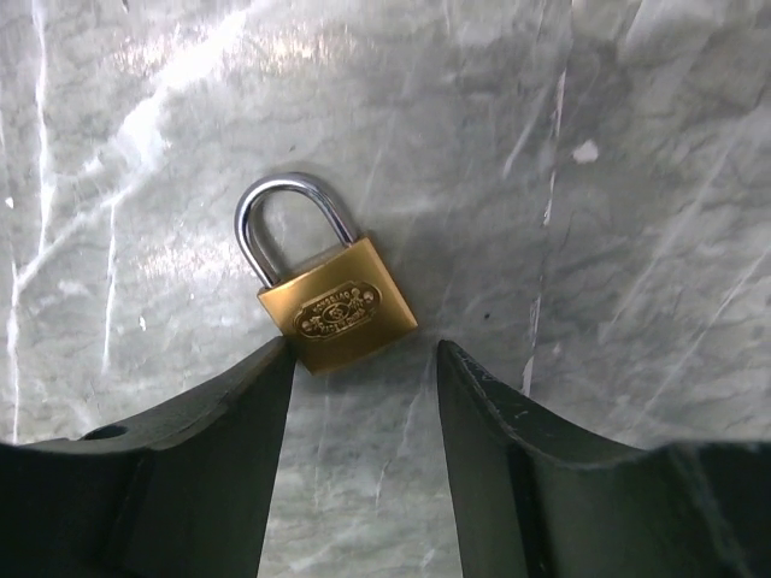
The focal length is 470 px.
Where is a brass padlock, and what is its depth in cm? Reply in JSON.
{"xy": [341, 310], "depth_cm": 14.0}
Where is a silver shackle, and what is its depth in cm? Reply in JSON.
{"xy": [301, 183], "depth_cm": 13.2}
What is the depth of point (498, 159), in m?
0.129
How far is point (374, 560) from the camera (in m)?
0.190
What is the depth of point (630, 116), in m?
0.124
